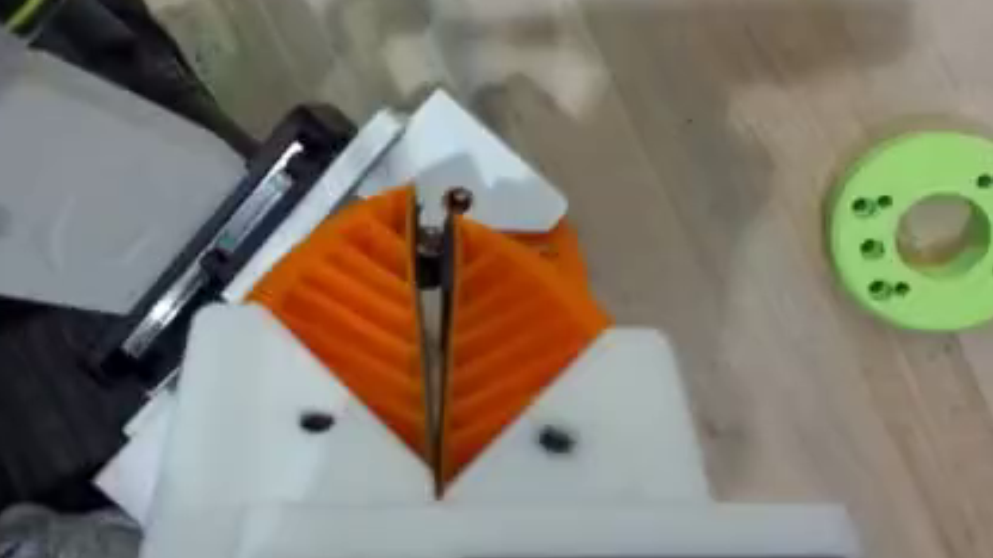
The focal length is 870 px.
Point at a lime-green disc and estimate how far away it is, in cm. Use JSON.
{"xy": [936, 292], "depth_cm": 37.8}
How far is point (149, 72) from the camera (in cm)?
25.7
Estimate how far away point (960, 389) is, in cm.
40.3
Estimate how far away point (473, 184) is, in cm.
25.2
